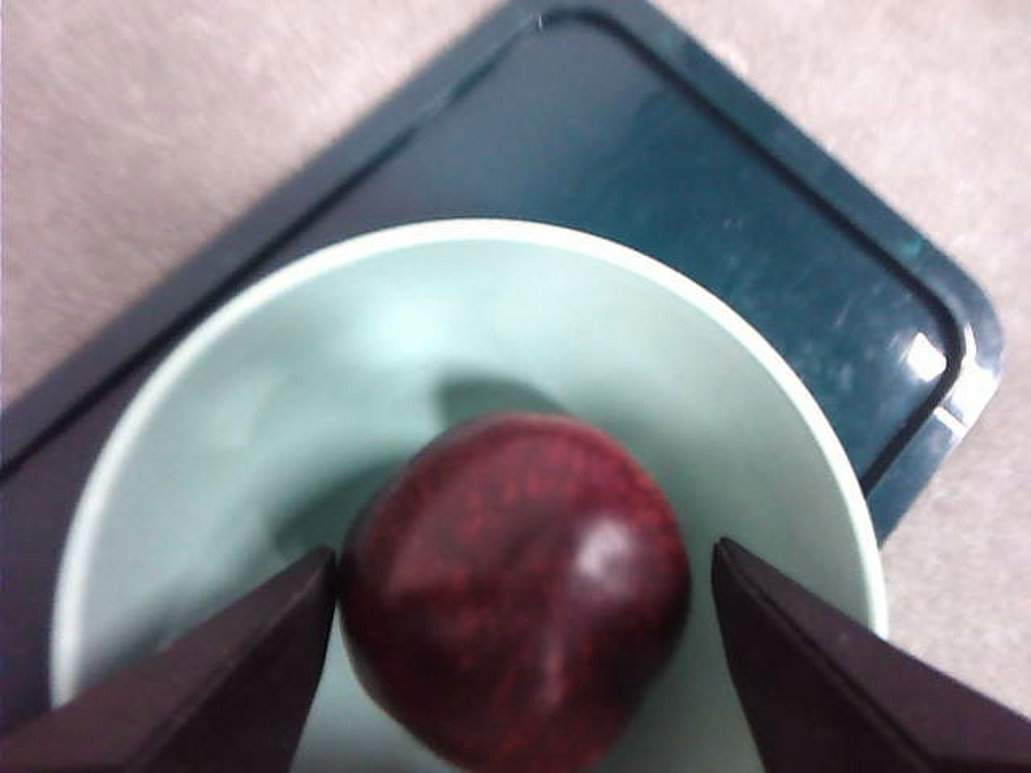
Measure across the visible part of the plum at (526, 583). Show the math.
True span ≈ 5.0 cm
Endpoints: (405, 727), (632, 459)
Apparent span = √((632 - 405)² + (727 - 459)²) = 351 px
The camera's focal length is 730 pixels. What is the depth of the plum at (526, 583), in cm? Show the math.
Distance from the camera = focal length · true span / apparent span = 730 · 5.0 / 351 = 10.4 cm
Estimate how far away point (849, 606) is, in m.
0.117
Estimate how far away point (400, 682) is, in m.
0.100
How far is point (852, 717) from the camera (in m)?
0.079
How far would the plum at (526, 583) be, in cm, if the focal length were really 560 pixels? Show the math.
Distance from the camera = focal length · true span / apparent span = 560 · 5.0 / 351 = 8.0 cm
